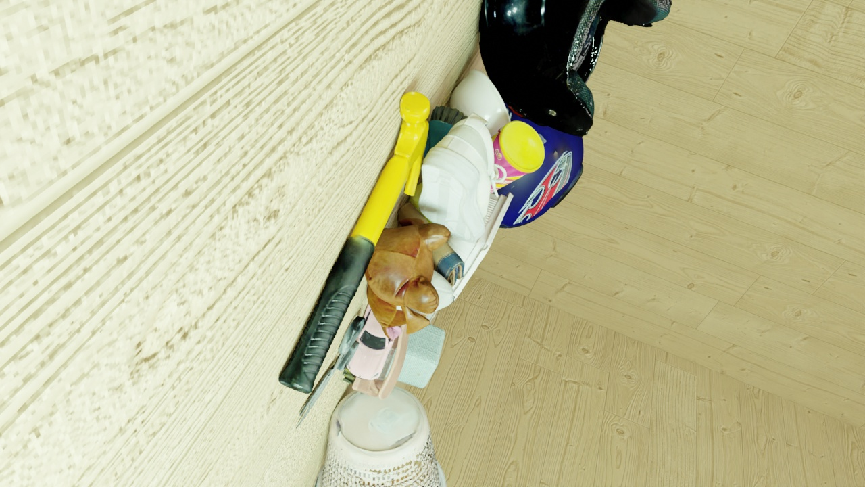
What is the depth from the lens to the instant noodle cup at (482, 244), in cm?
99.1
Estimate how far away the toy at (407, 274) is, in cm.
78.7
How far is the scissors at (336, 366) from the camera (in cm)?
78.6
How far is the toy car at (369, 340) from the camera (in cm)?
88.0
